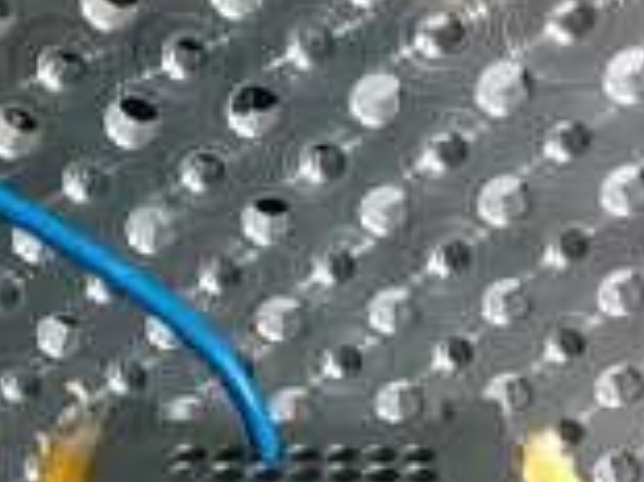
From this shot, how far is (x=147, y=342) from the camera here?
0.739 feet

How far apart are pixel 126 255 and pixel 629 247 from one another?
3.40 inches

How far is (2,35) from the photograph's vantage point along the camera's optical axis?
197 millimetres

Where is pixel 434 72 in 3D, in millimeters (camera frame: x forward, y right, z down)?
(200, 18, -27)

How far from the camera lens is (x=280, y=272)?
0.218 m

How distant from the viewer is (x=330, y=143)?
20.6 centimetres

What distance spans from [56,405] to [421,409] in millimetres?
69

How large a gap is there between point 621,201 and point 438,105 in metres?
0.036

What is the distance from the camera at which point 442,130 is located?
20.6cm

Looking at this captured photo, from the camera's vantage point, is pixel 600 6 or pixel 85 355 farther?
pixel 85 355

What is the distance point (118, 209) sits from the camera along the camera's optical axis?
212 mm

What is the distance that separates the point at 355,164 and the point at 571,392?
6.1 cm

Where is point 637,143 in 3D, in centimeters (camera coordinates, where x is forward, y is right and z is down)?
(20.7, 5.1, -1.6)

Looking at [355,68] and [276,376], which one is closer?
[355,68]

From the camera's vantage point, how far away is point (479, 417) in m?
0.128

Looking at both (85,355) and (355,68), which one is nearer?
(355,68)

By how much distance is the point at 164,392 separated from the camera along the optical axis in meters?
0.231

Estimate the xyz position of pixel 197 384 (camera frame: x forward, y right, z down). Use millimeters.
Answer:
(230, -23, 27)

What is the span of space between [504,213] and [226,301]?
0.051 metres

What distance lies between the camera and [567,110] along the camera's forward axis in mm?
204

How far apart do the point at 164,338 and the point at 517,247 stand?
0.065 meters
